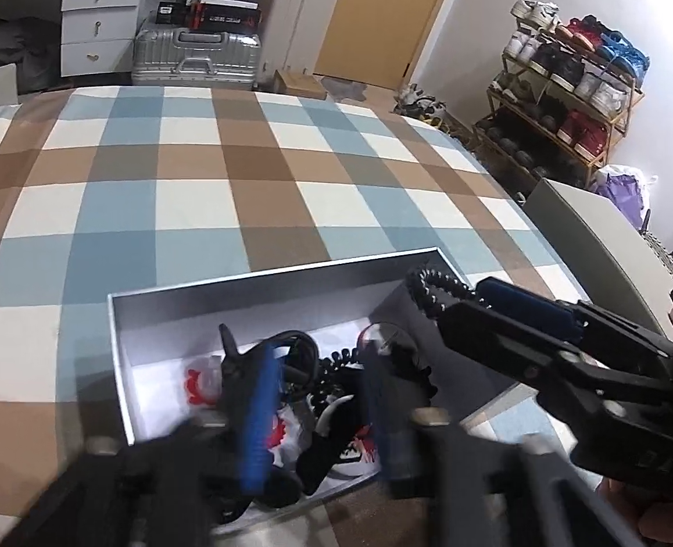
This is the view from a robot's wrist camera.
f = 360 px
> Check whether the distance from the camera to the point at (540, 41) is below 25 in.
No.
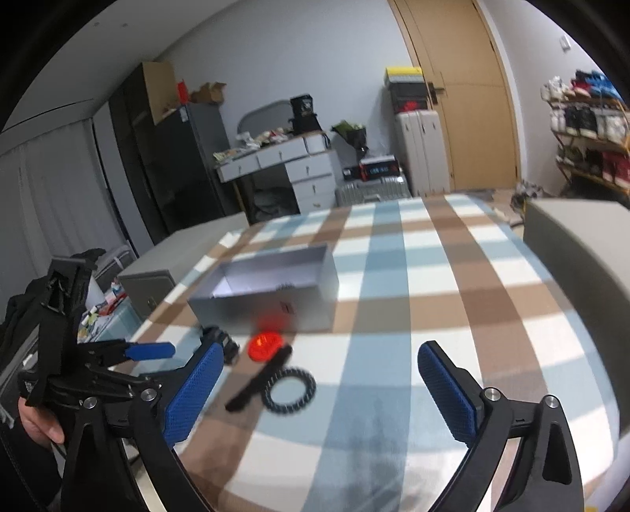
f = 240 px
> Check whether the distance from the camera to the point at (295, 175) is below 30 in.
No.
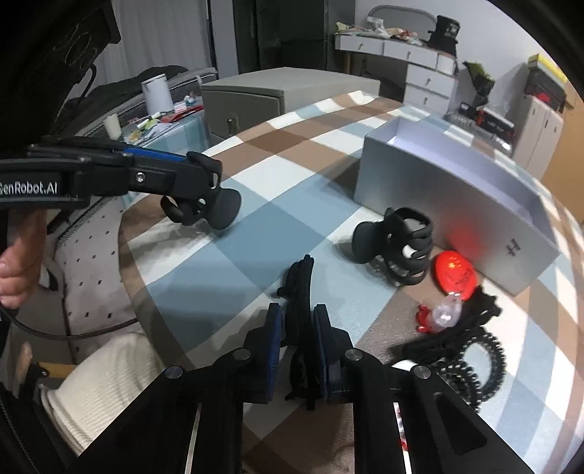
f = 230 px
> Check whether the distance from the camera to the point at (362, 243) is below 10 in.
Yes.
